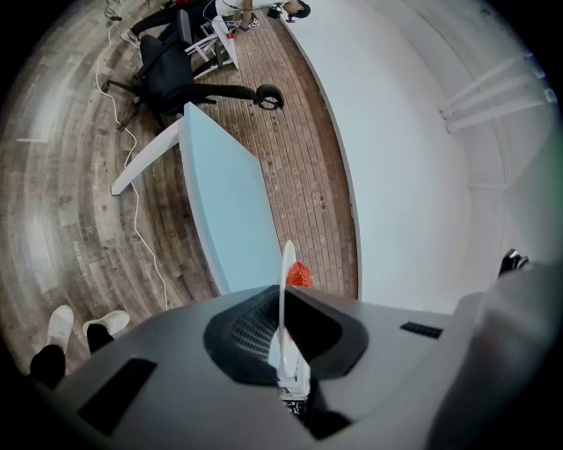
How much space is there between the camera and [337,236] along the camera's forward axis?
1112 mm

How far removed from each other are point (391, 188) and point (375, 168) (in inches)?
8.50

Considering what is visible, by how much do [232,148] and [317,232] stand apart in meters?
0.889

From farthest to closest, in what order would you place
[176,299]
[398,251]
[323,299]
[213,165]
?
[398,251]
[176,299]
[213,165]
[323,299]

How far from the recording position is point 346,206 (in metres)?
1.056

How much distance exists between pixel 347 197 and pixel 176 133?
46.03 inches

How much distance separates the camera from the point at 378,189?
2.869 feet

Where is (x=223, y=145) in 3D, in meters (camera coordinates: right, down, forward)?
(-0.248, -0.335, 0.496)

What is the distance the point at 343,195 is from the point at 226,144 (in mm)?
934

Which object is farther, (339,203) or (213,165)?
(339,203)

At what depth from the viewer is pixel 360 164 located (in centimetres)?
86.0

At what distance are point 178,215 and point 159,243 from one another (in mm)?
274

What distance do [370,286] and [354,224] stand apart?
0.608m

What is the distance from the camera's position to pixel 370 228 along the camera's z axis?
3.072 feet

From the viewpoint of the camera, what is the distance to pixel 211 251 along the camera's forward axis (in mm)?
349

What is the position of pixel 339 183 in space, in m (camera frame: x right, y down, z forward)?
(0.483, -0.334, 1.026)

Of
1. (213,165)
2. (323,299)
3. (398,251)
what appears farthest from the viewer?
(398,251)

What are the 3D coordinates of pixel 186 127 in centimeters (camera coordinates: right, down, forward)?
(-29.3, -29.3, 30.1)

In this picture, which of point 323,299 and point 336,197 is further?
point 336,197

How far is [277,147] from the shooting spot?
1020 mm

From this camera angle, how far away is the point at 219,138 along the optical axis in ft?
1.517

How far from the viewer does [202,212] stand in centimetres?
33.5

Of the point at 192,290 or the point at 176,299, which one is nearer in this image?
the point at 176,299
